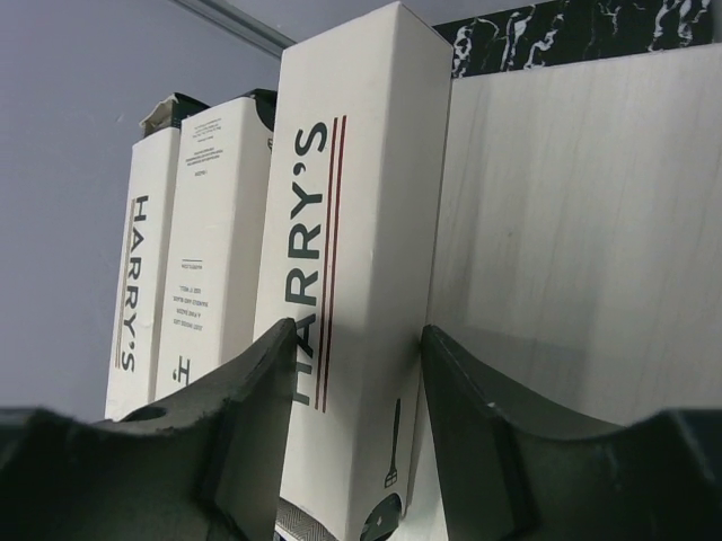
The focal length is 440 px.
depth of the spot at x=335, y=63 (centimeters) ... 13.5
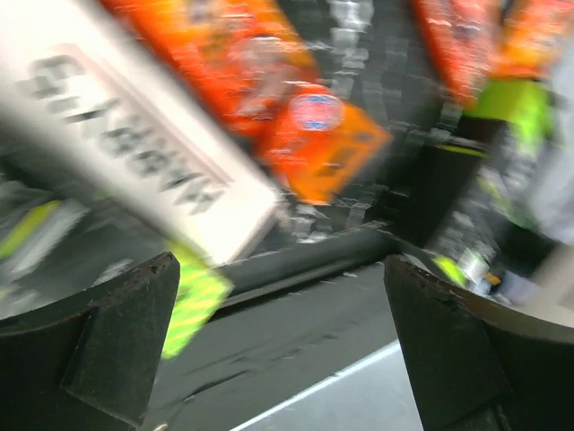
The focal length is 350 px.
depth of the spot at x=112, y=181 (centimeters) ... 16.5
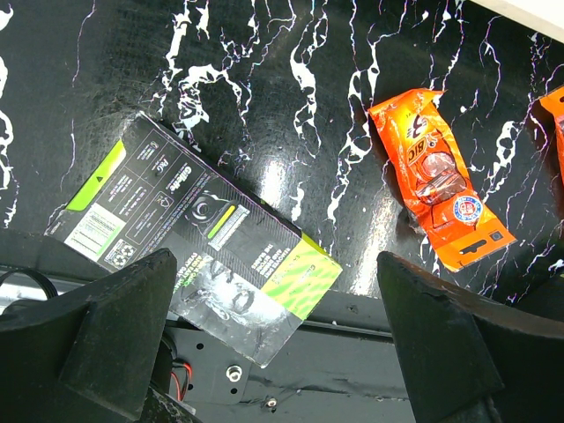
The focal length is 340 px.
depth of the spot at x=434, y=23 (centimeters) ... 29.6
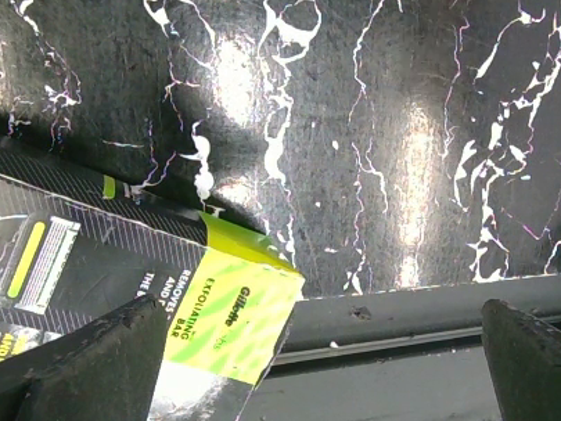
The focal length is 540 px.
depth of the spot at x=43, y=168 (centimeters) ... 19.2
